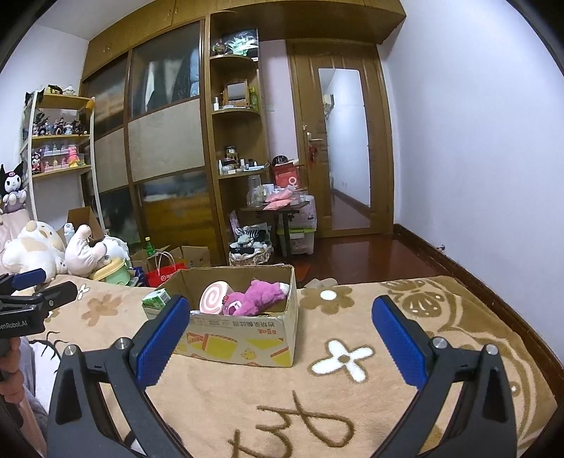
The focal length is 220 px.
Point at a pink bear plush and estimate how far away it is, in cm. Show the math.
Position in the image: (261, 295)
Edge pixels: (248, 287), (263, 311)
Apparent size = √((263 - 248)² + (311 - 287)²) = 28 px
Actual size ≈ 4.2 cm
Depth = focal length × actual size / apparent size = 220 × 4.2 / 28 = 33.0 cm
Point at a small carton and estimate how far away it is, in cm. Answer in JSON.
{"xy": [265, 339], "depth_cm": 27.4}
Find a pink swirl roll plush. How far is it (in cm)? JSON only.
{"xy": [212, 298], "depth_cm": 37.0}
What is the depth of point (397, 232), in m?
1.987
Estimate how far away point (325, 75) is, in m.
1.616
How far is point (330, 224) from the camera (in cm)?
205.3
